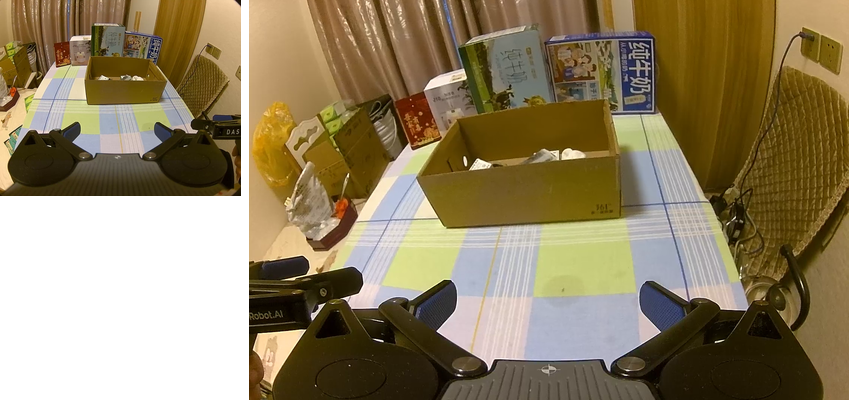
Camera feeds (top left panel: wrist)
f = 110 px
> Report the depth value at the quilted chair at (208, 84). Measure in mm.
Roughly 713 mm from the viewpoint.
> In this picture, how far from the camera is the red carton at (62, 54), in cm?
Its depth is about 63.8 cm.
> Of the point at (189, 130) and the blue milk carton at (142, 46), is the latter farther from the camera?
Yes
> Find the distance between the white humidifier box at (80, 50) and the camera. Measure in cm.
It's roughly 64.4 cm from the lens.
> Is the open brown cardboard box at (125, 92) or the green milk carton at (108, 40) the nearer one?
Closer: the open brown cardboard box
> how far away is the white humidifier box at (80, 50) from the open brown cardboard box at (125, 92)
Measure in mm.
roughly 426 mm
